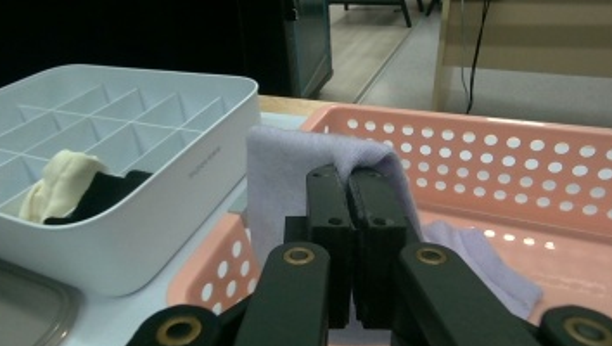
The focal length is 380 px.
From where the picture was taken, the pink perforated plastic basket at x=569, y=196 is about 267 millimetres away.
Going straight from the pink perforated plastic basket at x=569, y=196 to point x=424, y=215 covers 104 millimetres.
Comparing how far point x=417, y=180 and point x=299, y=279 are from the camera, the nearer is point x=299, y=279.
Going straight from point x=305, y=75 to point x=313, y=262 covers 1765 millimetres.
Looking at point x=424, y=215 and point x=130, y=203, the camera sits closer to point x=130, y=203.
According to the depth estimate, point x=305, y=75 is 1769 millimetres from the camera.
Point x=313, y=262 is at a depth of 68 millimetres.
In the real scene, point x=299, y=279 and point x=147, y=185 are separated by 216 millimetres, point to point.
